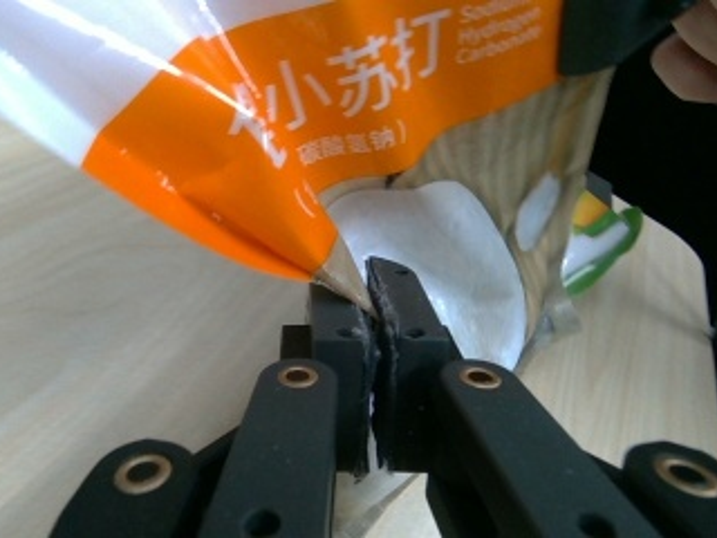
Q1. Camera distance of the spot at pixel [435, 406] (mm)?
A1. About 75 millimeters.

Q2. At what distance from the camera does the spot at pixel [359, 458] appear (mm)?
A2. About 82 millimeters.

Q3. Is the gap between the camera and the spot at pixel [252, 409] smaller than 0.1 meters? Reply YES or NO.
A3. YES.

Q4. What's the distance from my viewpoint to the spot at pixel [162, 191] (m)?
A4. About 0.066 meters.

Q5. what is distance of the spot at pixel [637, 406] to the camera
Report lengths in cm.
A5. About 22.8 centimeters.

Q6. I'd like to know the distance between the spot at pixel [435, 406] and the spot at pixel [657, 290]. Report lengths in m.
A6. About 0.283 meters.

